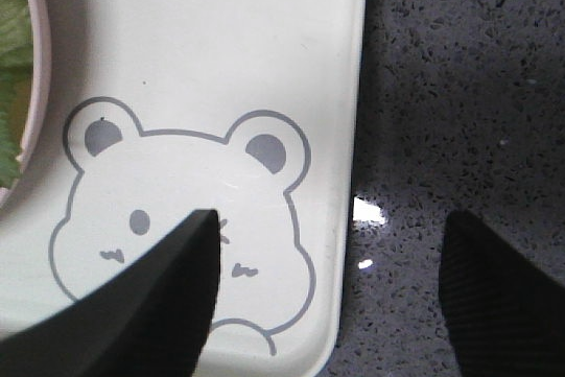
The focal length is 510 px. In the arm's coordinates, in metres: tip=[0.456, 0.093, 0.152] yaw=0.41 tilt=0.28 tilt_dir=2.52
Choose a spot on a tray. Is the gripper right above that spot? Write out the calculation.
Tray: pixel (207, 2)
Going straight down, the gripper lands at: (359, 168)
Offset right in the image ≈ -0.062 m
Offset up in the image ≈ 0.063 m
Image right, in the arm's axes = (cos(yaw), sin(yaw)) = (cos(0.41), sin(0.41)) = (0.917, 0.399)
Image up, in the arm's axes = (-sin(yaw), cos(yaw)) = (-0.399, 0.917)
Move = offset right · image right + offset up · image up = -0.062 · (0.917, 0.399) + 0.063 · (-0.399, 0.917) = (-0.082, 0.033) m
Goal = tip + move = (0.456, 0.093) + (-0.082, 0.033) = (0.374, 0.126) m
Distance to move = √((-0.082)² + 0.033²) = 0.088 m
Lined up (within 0.02 m)? 0.088 ≥ 0.02, so no
